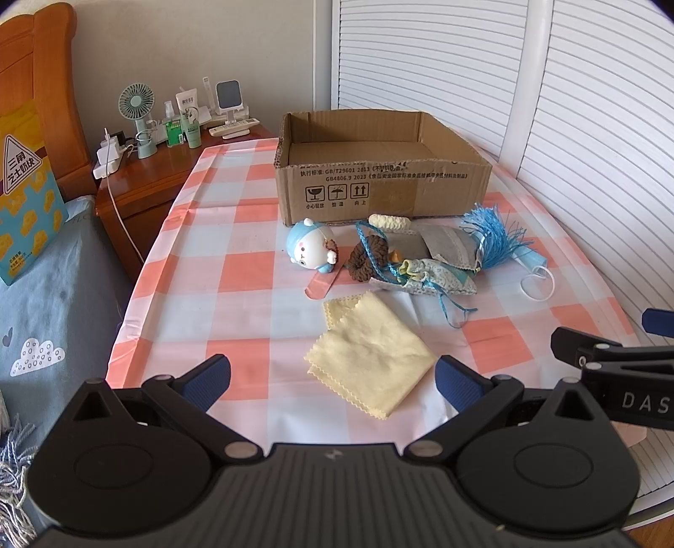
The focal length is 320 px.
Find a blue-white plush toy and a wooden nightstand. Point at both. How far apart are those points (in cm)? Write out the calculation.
Blue-white plush toy: at (310, 244), depth ≈ 27.4 cm
Wooden nightstand: at (146, 187), depth ≈ 56.2 cm
Difference in the image plane ≈ 41.3 cm
Depth difference = 56.2 − 27.4 = 28.8 cm
Distance = √(difference in the image plane² + depth difference²) = √(41.3² + 28.8²) = 50.4 cm
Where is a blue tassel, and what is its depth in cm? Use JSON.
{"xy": [497, 242], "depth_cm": 28.5}
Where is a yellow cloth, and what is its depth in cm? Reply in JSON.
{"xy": [368, 356], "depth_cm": 23.2}
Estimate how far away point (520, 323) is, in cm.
25.3
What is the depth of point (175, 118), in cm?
65.4
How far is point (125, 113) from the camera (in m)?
0.586
